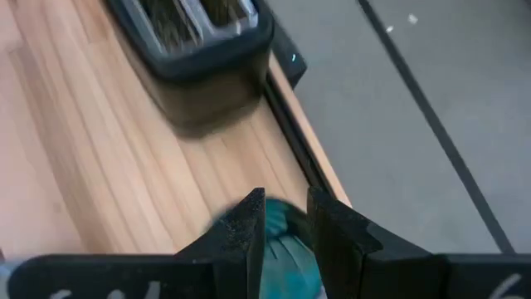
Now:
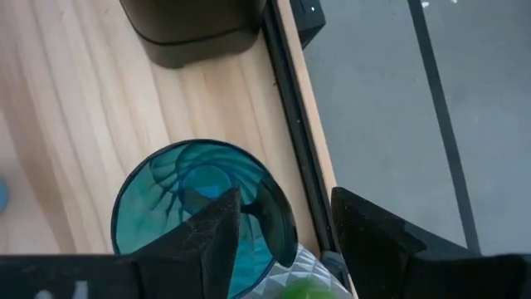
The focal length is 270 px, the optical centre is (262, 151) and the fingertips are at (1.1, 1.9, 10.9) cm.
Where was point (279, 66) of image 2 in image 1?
[283, 120]
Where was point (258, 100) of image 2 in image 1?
[271, 153]
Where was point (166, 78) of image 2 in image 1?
[192, 149]
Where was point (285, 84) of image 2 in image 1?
[291, 132]
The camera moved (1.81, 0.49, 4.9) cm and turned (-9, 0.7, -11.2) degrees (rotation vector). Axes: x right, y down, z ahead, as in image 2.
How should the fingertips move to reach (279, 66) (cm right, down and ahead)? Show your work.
Match in image 1: (283, 120)
Lens distortion: small
Corrected for the turn = (283, 120) rotated by (9, -0.7, 11.2) degrees = (290, 81)
Shift in y = 81 - 66 = 15 px
Pixels from centre = 81 - 151 = -70 px
Depth = (focal length * move down - pixels from centre * move ahead) / shift = (270 * 0.49 - (-70) * 4.9) / 15 = (132.3 - (-343)) / 15 = 475.3 / 15 = 31.7 cm
Right of the camera = (x - centre x) * depth / focal length = (279 - 262) * 31.7 / 270 = 2.0 cm
Down from the camera = (y - centre y) * depth / focal length = (66 - 151) * 31.7 / 270 = -10.0 cm
From the fingertips = (right, down, depth) - fingertips = (2.0, -10.0, 31.7) - (1.1, 1.9, 10.9) = (0.9, -11.9, 20.8) cm
Would the fingertips close on that exact spot? no
